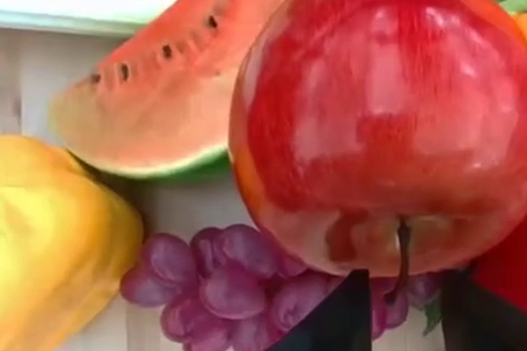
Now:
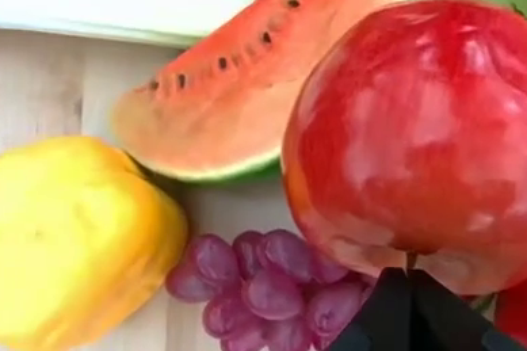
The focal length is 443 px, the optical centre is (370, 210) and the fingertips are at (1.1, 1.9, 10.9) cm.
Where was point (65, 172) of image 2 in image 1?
out of view
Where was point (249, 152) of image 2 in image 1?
[201, 143]
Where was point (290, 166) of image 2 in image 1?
[238, 150]
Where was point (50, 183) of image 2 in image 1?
out of view
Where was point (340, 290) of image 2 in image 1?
[305, 283]
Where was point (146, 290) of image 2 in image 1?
[101, 297]
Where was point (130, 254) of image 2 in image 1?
[74, 258]
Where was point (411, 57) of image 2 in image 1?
[359, 20]
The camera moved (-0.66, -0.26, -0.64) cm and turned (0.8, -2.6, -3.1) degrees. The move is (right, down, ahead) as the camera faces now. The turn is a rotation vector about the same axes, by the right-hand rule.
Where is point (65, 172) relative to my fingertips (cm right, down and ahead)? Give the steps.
Match in image 1: out of view, so can't triangulate
Estimated depth ≈ 14.3 cm
Right of the camera = (x - centre x) · depth / focal length = (65 - 370) · 14.3 / 443 = -9.8 cm
Down from the camera = (y - centre y) · depth / focal length = (172 - 210) · 14.3 / 443 = -1.2 cm
Offset = (right, down, depth) - fingertips = (-9.8, -1.2, 14.3) - (1.1, 1.9, 10.9) = (-10.9, -3.1, 3.4) cm
Between the fingers? no
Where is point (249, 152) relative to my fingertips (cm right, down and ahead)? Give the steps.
Match in image 1: (201, 143)
Lens distortion: small, but the parallax is too slight for a reliable depth
Estimated depth ≈ 16.0 cm
Right of the camera = (x - centre x) · depth / focal length = (249 - 370) · 16.0 / 443 = -4.4 cm
Down from the camera = (y - centre y) · depth / focal length = (152 - 210) · 16.0 / 443 = -2.1 cm
Offset = (right, down, depth) - fingertips = (-4.4, -2.1, 16.0) - (1.1, 1.9, 10.9) = (-5.5, -4.0, 5.1) cm
Between the fingers? no
